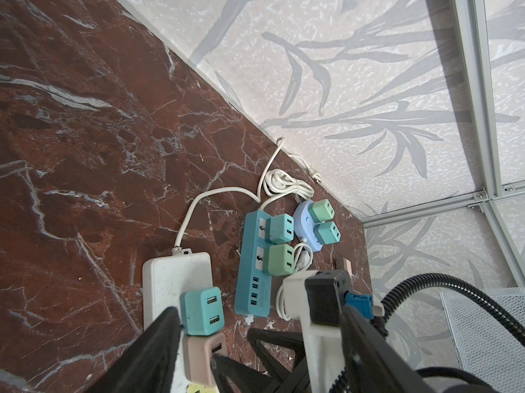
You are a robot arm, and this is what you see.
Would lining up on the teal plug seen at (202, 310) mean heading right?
No.
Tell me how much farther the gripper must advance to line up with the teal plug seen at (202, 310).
9.5 centimeters.
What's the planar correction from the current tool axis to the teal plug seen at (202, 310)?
Left 5.8 centimeters, then down 11.8 centimeters.
